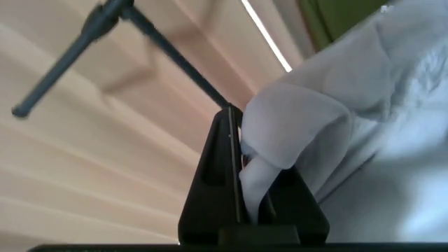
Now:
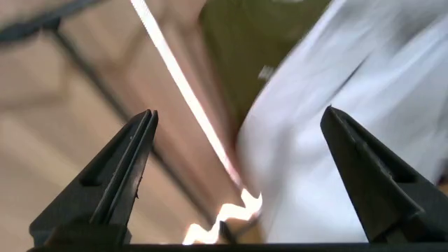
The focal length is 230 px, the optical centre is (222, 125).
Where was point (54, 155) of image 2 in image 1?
[156, 129]
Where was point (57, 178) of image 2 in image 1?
[161, 148]
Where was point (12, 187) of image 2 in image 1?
[131, 156]
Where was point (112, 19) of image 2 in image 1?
out of view
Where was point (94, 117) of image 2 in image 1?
[184, 92]
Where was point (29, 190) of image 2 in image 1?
[142, 158]
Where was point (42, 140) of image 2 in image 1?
[144, 117]
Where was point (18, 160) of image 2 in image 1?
[130, 135]
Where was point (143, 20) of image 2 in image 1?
out of view
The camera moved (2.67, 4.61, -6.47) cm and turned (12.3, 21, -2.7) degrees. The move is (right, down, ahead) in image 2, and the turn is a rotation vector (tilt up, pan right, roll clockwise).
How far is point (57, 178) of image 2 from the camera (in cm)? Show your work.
In image 1: (161, 148)
Lens distortion: small
Without the rotation = (161, 148) rotated by (-12.3, -21, 2.7) degrees = (46, 204)
Disparity in y = 204 - 178 = 26 px
Pixels from centre = 204 - 125 = 79 px
Depth = (focal length * move down - pixels from centre * move ahead) / disparity = (230 * 4.61 - 79 * (-6.47)) / 26 = (1060.3 - (-511.13)) / 26 = 1571.43 / 26 = 60.4 cm
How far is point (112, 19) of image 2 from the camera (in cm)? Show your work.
In image 1: out of view, so can't triangulate
Estimated depth ≈ 47.7 cm
